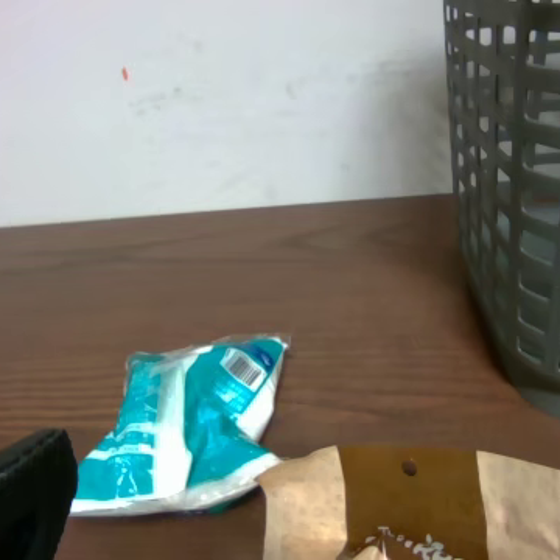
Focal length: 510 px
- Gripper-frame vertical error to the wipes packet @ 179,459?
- 0.124 meters down
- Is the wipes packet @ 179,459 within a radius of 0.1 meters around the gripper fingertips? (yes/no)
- No
